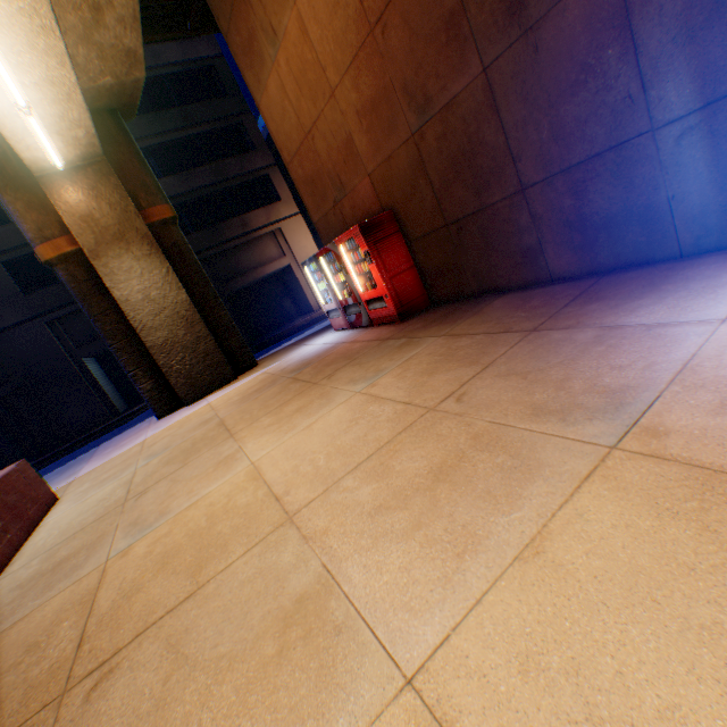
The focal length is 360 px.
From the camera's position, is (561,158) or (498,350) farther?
(561,158)

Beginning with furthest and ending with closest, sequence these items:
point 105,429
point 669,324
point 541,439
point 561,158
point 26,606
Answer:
point 105,429 → point 561,158 → point 26,606 → point 669,324 → point 541,439

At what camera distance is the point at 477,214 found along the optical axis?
5562 millimetres

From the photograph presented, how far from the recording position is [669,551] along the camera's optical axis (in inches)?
53.3

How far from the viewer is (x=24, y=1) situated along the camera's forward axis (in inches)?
185

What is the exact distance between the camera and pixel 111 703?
187cm

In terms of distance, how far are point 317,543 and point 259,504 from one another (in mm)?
988

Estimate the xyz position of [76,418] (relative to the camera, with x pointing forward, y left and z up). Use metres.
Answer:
(17.66, 13.93, -2.68)

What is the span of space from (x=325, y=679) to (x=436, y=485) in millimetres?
1134

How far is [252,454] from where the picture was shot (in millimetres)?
4234

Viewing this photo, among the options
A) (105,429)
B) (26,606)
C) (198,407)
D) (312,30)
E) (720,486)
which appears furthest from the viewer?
(105,429)

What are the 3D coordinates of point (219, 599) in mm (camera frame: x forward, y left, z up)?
(2225, 879, -1443)

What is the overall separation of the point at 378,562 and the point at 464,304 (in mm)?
5082

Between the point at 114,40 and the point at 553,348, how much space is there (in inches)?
358

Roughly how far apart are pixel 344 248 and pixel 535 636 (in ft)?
24.4

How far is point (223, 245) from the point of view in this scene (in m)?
20.5

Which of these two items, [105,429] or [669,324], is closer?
[669,324]

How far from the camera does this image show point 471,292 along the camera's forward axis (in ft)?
21.3

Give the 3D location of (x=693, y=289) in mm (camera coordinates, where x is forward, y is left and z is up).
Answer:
(3111, -2825, 637)

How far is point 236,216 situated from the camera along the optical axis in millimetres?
21422

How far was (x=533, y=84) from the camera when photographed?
13.5 ft

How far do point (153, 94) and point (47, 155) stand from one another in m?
16.0

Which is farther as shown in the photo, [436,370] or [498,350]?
[436,370]
